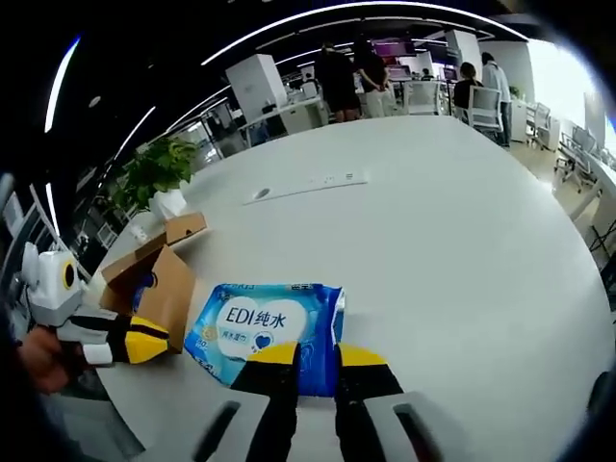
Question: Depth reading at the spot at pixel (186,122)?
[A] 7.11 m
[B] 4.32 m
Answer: B

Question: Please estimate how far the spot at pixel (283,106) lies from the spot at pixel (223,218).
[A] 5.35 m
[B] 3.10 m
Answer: A

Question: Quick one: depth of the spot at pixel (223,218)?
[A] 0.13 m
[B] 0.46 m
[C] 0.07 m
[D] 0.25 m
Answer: B

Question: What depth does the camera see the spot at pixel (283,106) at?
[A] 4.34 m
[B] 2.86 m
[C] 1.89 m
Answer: A

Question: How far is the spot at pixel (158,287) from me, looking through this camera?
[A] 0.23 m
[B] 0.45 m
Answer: A

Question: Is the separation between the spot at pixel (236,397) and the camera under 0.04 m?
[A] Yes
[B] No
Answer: B

